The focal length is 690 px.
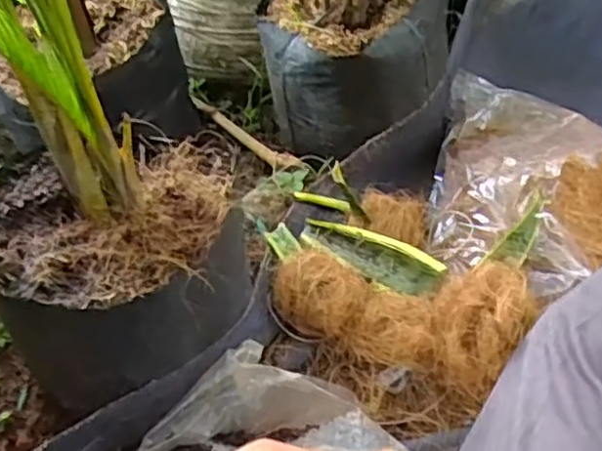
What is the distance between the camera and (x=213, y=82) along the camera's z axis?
0.881 m

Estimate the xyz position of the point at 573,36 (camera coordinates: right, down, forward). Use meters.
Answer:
(0.306, -0.213, 0.785)

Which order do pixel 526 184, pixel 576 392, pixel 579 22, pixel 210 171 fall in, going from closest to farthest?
1. pixel 576 392
2. pixel 210 171
3. pixel 526 184
4. pixel 579 22

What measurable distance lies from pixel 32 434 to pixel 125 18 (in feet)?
1.445

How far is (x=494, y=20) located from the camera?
0.828 meters

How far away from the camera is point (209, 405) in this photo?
0.543 meters

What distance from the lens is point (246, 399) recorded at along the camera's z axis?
0.539m

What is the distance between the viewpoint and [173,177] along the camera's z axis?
524 millimetres

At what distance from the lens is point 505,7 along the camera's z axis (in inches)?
32.65

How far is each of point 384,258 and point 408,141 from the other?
157 millimetres

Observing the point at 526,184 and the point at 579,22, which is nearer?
the point at 526,184

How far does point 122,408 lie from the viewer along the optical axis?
52.8 centimetres

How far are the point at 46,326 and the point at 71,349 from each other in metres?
0.026

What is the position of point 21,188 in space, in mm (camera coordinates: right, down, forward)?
(-219, -29, 535)

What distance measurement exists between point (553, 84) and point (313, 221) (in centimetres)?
33.0

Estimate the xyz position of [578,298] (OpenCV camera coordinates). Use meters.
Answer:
(0.207, 0.055, 0.522)

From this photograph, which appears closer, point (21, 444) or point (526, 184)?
point (21, 444)

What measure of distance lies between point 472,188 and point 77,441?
0.421 metres

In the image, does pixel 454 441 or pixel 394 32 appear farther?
pixel 394 32

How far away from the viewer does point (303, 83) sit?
696mm

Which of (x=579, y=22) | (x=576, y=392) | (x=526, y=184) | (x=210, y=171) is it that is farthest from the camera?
(x=579, y=22)

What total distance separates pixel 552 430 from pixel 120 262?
316mm

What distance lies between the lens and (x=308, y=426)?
552 mm
